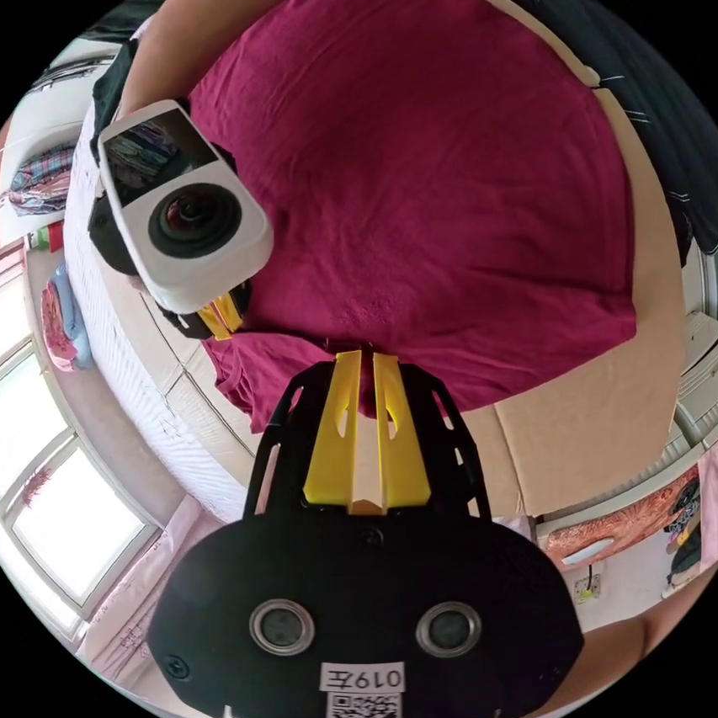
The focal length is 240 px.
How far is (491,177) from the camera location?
0.185 metres

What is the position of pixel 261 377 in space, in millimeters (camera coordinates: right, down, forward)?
(-205, 39, 472)

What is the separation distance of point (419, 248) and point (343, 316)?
0.142 meters

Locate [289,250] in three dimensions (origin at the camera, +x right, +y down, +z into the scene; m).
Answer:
(-0.099, -0.156, 0.312)

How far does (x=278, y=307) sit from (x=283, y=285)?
41 mm

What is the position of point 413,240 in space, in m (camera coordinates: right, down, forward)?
(0.064, -0.138, 0.252)

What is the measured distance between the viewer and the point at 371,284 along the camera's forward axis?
299 millimetres

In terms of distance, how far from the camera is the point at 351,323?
0.339 metres

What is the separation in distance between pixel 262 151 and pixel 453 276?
12.60 inches

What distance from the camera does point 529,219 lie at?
7.53 inches

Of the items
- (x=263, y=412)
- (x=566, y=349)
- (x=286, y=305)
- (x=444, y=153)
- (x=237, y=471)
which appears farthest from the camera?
(x=237, y=471)

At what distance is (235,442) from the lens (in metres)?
0.734

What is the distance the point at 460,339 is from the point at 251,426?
0.505 metres

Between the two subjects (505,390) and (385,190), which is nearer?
(385,190)

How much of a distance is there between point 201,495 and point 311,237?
99.65 inches

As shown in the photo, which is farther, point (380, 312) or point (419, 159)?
point (380, 312)

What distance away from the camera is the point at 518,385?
0.941ft

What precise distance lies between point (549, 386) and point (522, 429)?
9.2 cm

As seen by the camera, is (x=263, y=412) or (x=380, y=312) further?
(x=263, y=412)

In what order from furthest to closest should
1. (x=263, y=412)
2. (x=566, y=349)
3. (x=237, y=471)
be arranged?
(x=237, y=471) > (x=263, y=412) > (x=566, y=349)

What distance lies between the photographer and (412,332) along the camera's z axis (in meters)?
0.312

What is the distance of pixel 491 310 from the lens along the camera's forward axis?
25.9 cm

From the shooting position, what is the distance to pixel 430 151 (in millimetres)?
193
